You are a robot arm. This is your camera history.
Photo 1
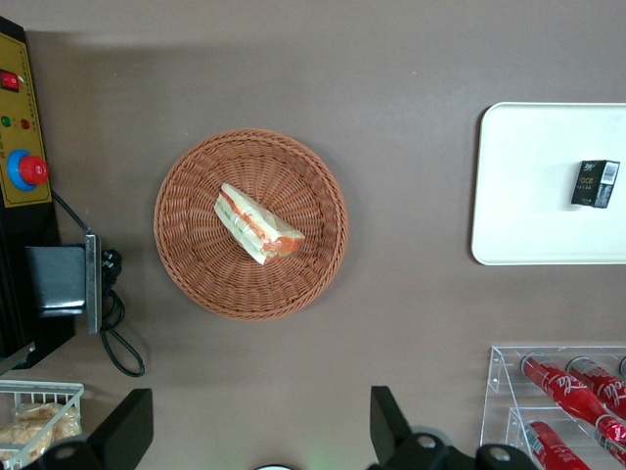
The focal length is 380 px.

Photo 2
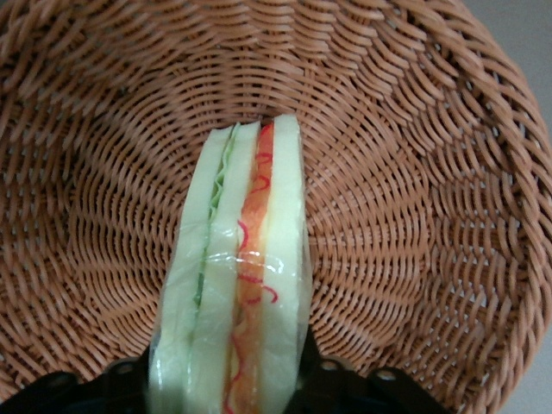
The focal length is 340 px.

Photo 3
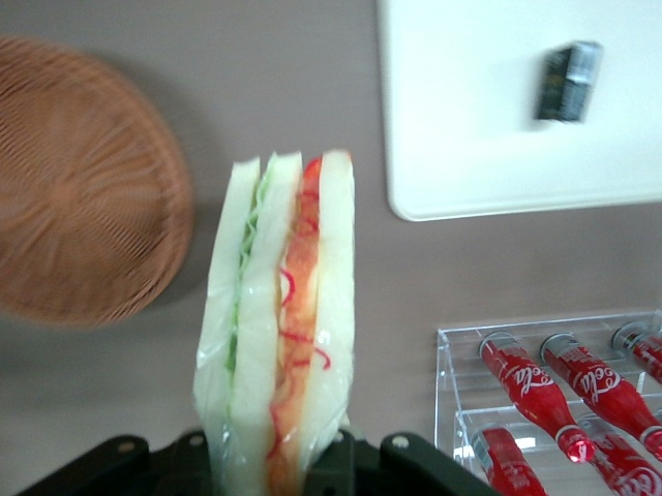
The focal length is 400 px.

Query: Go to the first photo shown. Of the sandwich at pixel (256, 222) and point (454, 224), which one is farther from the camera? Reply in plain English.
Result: My answer is point (454, 224).
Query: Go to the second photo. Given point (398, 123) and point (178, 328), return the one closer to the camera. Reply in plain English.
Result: Point (178, 328) is closest.
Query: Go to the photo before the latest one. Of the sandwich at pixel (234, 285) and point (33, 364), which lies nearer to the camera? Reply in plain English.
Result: Going with the sandwich at pixel (234, 285).
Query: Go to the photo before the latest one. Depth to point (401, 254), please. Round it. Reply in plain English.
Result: About 19cm from the camera.
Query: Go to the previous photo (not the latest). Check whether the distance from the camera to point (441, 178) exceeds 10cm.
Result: yes
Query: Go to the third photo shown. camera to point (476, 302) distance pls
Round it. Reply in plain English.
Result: It's 53cm away.
